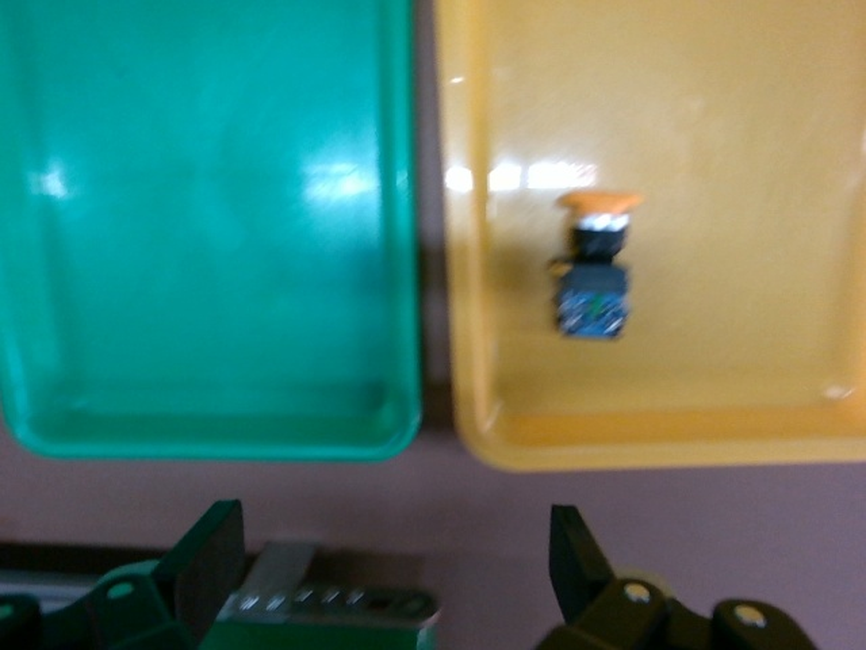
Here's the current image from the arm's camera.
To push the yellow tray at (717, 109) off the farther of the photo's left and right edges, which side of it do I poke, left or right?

Right

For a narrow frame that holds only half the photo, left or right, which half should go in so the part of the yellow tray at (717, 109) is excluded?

Left

